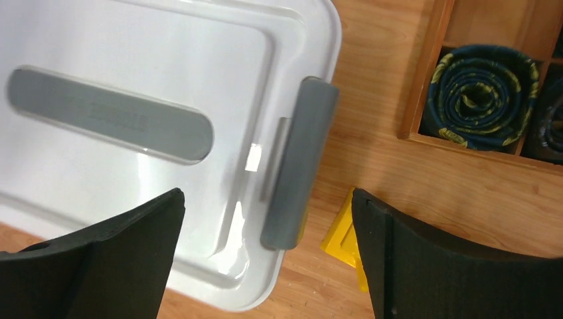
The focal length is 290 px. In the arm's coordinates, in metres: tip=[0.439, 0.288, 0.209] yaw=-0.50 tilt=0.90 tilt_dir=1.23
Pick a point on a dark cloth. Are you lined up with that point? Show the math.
Dark cloth: pixel (483, 84)
Where the gripper would land, going straight down: (275, 191)
Error right in the image: about 0.163 m
Error up in the image: about 0.086 m
Image right, in the arm's axes = (cos(yaw), sin(yaw)) = (cos(-0.50), sin(-0.50)) = (0.878, -0.479)
Image up, in the arm's axes = (-sin(yaw), cos(yaw)) = (0.479, 0.878)
Move = error right * image right + error up * image up = 0.163 * (0.878, -0.479) + 0.086 * (0.479, 0.878) = (0.184, -0.003) m
New position = tip + move = (0.439, 0.288) + (0.184, -0.003) = (0.623, 0.285) m
Distance to move = sqrt(0.184^2 + (-0.003)^2) = 0.184 m
Lined up (within 0.02 m)? 0.184 >= 0.02, so no
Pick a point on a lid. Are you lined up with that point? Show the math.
Lid: pixel (151, 84)
Where the gripper would land, going straight down: (275, 191)
Error right in the image: about -0.079 m
Error up in the image: about 0.066 m
Image right, in the arm's axes = (cos(yaw), sin(yaw)) = (cos(-0.50), sin(-0.50)) = (0.878, -0.479)
Image up, in the arm's axes = (-sin(yaw), cos(yaw)) = (0.479, 0.878)
Move = error right * image right + error up * image up = -0.079 * (0.878, -0.479) + 0.066 * (0.479, 0.878) = (-0.038, 0.096) m
New position = tip + move = (0.439, 0.288) + (-0.038, 0.096) = (0.401, 0.384) m
Distance to move = sqrt((-0.038)^2 + 0.096^2) = 0.103 m
Lined up (within 0.02 m)? 0.103 >= 0.02, so no
